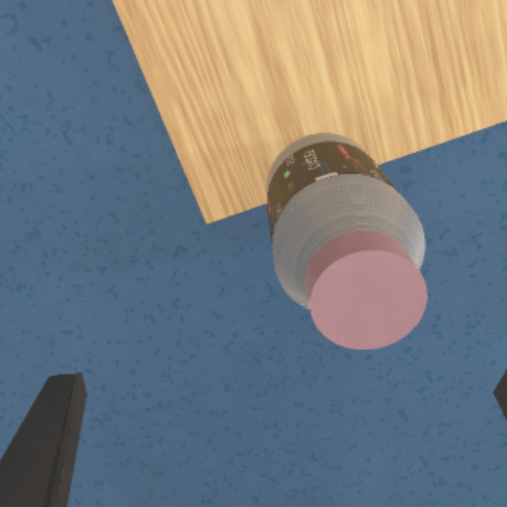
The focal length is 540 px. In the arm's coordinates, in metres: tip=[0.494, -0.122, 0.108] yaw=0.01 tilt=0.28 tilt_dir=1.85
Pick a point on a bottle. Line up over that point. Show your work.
Bottle: pixel (345, 242)
Where the gripper would land: (271, 219)
Gap right in the image ≈ 0.014 m
Gap up in the image ≈ 0.029 m (measured parallel to the ground, though from here the point appears below the landing spot)
Image right, in the arm's axes = (cos(yaw), sin(yaw)) = (cos(0.01), sin(0.01)) = (1.000, 0.010)
Image up, in the arm's axes = (-sin(yaw), cos(yaw)) = (-0.010, 1.000)
Move = gap right × image right + gap up × image up = 0.014 × (1.000, 0.010) + 0.029 × (-0.010, 1.000) = (0.014, 0.029) m
New position = tip + move = (0.494, -0.122) + (0.014, 0.029) = (0.508, -0.093) m
Length of the move = √(0.014² + 0.029²) = 0.032 m
Lined up before moving (within 0.02 m)? 0.032 ≥ 0.02, so no
